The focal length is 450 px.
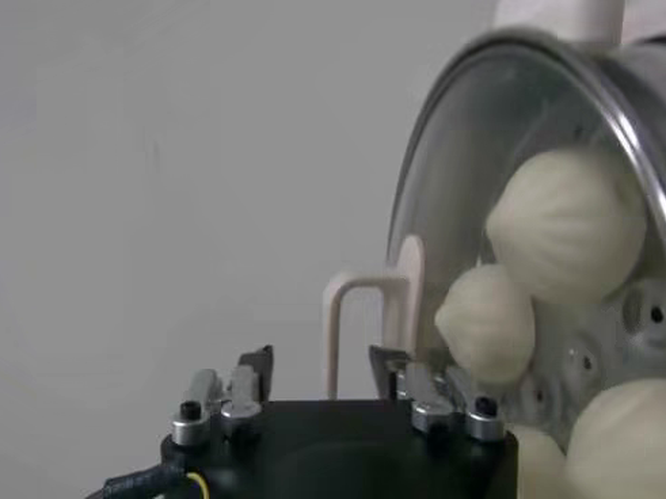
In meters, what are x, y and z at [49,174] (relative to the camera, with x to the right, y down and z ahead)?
(-0.322, -0.085, 0.482)

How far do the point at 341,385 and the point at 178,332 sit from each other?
0.673ft

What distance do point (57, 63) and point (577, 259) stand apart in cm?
53.4

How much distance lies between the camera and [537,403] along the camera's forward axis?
27.0 cm

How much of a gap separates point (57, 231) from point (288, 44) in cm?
33.8

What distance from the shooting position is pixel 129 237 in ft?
1.62

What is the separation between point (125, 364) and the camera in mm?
514

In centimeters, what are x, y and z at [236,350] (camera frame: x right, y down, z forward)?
(-11.5, 12.0, 52.3)

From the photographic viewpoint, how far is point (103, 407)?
1.705 feet

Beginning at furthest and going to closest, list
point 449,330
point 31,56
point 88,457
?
point 88,457, point 31,56, point 449,330

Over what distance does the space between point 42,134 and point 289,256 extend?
31.0cm

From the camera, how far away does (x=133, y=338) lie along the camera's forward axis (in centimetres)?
50.9

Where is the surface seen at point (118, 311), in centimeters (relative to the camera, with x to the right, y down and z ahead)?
(-25.2, 7.2, 50.4)

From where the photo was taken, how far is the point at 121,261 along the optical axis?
1.629 feet

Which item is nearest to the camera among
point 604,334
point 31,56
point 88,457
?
point 604,334

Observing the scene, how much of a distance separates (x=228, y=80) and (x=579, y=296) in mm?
416

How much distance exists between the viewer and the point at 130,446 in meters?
0.53

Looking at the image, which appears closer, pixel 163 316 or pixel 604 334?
pixel 604 334

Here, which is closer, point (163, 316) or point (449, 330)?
point (449, 330)

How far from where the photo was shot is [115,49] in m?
0.47

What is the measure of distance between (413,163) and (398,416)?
0.600 ft

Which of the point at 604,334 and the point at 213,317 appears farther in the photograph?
the point at 213,317

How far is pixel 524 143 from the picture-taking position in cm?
24.9
